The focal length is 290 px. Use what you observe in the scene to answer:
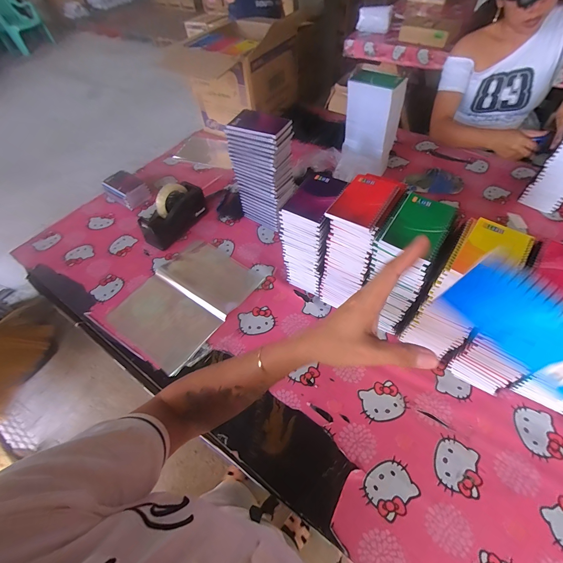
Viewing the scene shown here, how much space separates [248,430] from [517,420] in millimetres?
506

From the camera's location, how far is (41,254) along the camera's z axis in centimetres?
91.9

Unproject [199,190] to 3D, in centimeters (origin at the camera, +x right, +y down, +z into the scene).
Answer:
(-24.7, -27.5, 88.7)

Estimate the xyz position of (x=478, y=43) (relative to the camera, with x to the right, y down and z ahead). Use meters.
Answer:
(0.705, -0.854, 1.052)

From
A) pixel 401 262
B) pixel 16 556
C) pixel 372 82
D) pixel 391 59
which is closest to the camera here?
pixel 16 556

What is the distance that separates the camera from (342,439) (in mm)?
545

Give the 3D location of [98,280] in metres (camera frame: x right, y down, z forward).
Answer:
(-0.505, -0.002, 0.809)

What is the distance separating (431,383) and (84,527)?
1.929ft

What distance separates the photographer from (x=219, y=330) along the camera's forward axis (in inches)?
27.06

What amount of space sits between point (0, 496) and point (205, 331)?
0.503 meters

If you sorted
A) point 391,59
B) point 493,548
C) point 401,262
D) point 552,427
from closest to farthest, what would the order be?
point 401,262
point 493,548
point 552,427
point 391,59

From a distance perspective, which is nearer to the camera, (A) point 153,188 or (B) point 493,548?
(B) point 493,548

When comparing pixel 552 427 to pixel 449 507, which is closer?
pixel 449 507

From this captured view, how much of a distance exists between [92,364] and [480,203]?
1.926m

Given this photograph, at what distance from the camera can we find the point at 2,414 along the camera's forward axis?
1534 mm

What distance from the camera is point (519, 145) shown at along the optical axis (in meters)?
0.853

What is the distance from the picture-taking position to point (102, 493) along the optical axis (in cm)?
24.6

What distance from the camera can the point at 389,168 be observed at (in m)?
1.037

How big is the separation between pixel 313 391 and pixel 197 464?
40.86 inches

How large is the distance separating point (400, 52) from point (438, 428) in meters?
2.213

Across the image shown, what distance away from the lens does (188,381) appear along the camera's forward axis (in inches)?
14.77

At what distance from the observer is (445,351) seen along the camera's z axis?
0.584m

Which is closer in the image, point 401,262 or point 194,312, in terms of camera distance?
point 401,262
